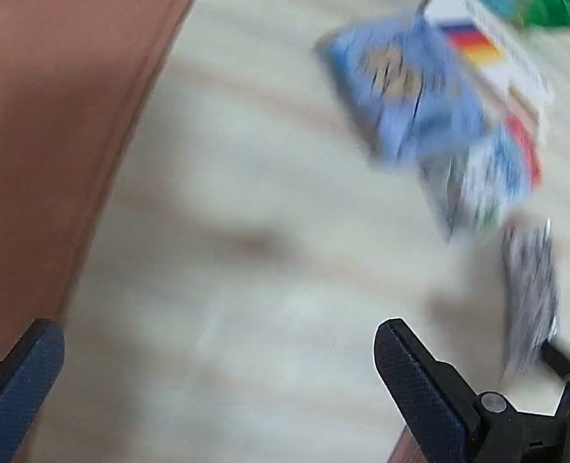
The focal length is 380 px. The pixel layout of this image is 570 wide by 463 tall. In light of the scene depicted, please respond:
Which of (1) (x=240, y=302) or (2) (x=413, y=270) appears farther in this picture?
(2) (x=413, y=270)

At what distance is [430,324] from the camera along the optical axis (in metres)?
0.229

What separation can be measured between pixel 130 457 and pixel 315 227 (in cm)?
16.8

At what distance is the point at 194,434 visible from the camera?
18.7cm

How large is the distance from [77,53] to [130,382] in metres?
0.192

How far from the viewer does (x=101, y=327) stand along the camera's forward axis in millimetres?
178

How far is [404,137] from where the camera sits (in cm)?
22.2

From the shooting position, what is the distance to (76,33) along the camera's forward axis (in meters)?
0.184

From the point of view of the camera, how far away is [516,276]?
0.253 meters

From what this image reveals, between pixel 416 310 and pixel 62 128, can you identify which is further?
pixel 416 310

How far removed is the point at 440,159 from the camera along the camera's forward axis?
231 mm

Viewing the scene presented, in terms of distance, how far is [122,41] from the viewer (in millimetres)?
191

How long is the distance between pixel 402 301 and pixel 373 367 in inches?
1.69

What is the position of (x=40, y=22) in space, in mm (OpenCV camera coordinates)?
(-149, -133, 178)

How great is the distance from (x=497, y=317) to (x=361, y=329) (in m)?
0.117

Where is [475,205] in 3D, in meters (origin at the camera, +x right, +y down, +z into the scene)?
(0.127, -0.016, 0.233)

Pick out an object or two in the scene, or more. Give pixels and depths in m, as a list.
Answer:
- terracotta runner [15,86]: 0.173 m
